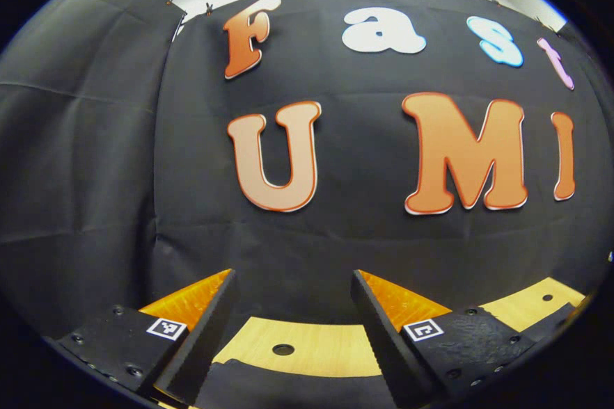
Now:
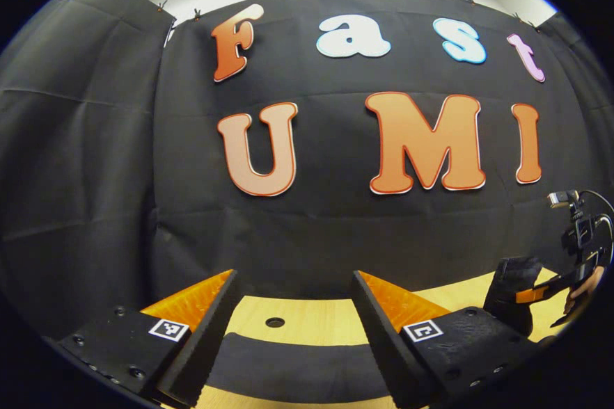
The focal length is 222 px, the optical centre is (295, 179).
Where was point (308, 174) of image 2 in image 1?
[331, 187]
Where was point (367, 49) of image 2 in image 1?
[400, 44]
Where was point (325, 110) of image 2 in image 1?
[353, 112]
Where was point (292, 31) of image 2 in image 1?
[312, 24]
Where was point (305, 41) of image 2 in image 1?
[329, 34]
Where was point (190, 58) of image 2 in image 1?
[199, 54]
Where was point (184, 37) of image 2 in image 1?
[193, 32]
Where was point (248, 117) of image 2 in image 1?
[262, 119]
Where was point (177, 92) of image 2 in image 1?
[184, 90]
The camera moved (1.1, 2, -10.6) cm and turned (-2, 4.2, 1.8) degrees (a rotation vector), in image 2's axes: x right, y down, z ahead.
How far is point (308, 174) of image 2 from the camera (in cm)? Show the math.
Match in image 1: (331, 187)
Lens distortion: small
With the camera's turn undone = (331, 187) rotated by (2, -4.2, -1.8) degrees = (315, 178)
Shift in x = 315 - 308 = 7 px, too small to triangulate
Estimated depth ~ 63.4 cm
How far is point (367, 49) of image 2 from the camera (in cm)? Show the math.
Match in image 1: (400, 44)
Lens distortion: too large to triangulate
Estimated depth ~ 54.2 cm
